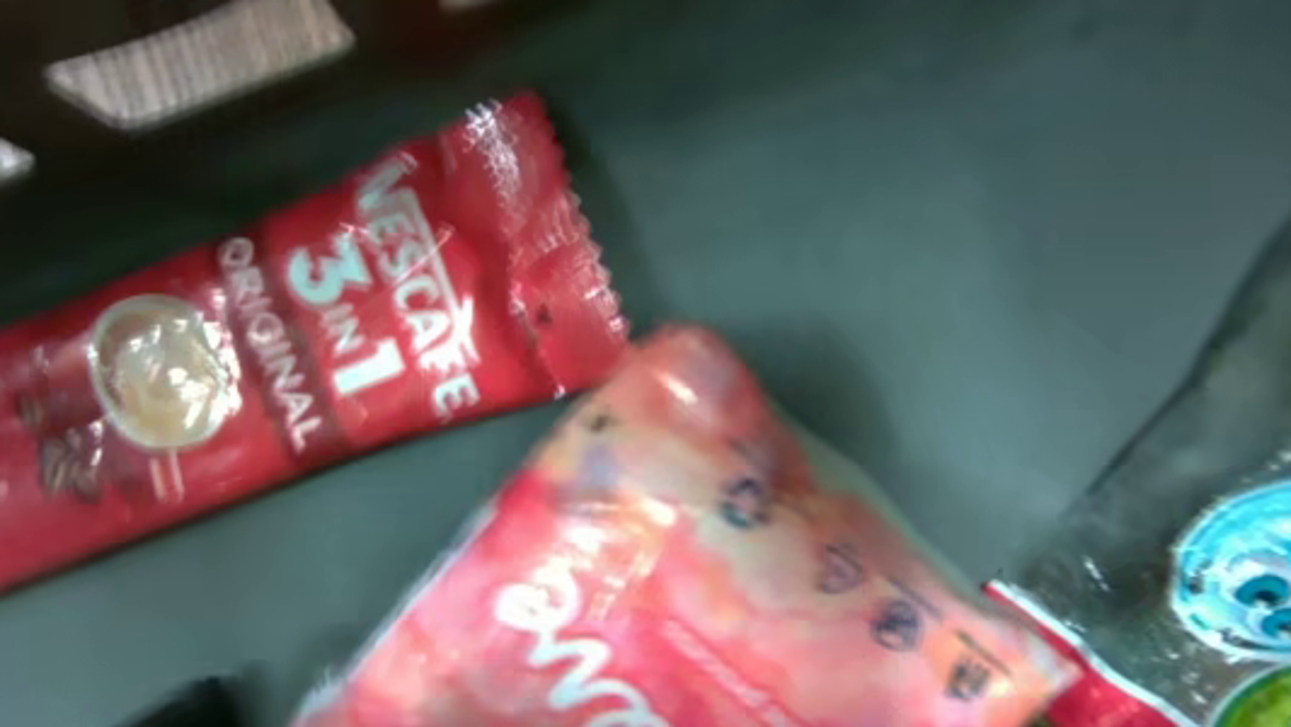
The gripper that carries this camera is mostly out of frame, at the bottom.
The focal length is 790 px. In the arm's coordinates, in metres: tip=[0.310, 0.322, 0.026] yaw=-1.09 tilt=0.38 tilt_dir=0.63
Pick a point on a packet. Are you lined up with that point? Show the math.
Packet: at (400, 313)
Spot straight below the gripper: (584, 716)
Offset right in the image ≈ -0.022 m
Offset up in the image ≈ 0.048 m
Image right, in the arm's axes = (cos(yaw), sin(yaw)) = (cos(-1.09), sin(-1.09)) = (0.462, -0.887)
Image up, in the arm's axes = (-sin(yaw), cos(yaw)) = (0.887, 0.462)
Move = offset right × image right + offset up × image up = -0.022 × (0.462, -0.887) + 0.048 × (0.887, 0.462) = (0.032, 0.042) m
New position = tip + move = (0.310, 0.322) + (0.032, 0.042) = (0.342, 0.364) m
Length of the move = √(0.032² + 0.042²) = 0.053 m
Lined up (within 0.02 m)? 0.053 ≥ 0.02, so no
